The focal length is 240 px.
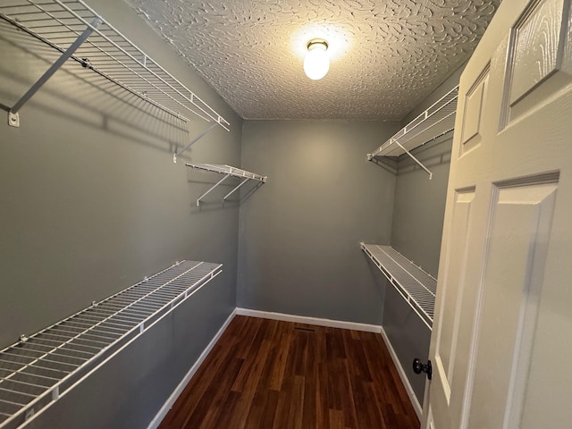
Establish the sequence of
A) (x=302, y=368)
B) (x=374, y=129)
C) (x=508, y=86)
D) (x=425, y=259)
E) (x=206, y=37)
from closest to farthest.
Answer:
(x=508, y=86) → (x=206, y=37) → (x=425, y=259) → (x=302, y=368) → (x=374, y=129)

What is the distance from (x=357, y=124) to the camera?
2.53m

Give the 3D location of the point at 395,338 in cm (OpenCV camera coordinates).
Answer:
(101, 114, 224)

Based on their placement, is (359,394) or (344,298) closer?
(359,394)

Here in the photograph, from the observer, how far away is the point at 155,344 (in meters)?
1.47

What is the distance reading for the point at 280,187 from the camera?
2.70 meters

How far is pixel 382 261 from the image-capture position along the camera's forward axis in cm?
198

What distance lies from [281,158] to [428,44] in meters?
1.64

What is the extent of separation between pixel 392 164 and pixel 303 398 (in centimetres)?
224

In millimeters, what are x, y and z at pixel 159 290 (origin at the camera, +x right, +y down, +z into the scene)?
(-630, 381, 1214)

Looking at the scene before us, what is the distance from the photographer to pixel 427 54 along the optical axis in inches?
52.8

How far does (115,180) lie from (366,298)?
8.34 ft

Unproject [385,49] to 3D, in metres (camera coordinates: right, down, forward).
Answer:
(0.54, -0.89, 1.31)

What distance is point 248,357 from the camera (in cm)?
219

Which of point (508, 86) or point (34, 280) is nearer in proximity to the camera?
point (508, 86)

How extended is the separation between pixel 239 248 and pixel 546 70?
2701 millimetres

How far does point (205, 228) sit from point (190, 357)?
3.35 ft

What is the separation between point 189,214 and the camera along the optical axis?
5.74 ft

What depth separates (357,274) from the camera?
2676 millimetres

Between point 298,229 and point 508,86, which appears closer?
point 508,86

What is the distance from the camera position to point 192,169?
174cm

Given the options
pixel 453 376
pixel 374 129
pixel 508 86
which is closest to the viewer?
pixel 508 86

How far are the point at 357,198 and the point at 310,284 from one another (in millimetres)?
1094
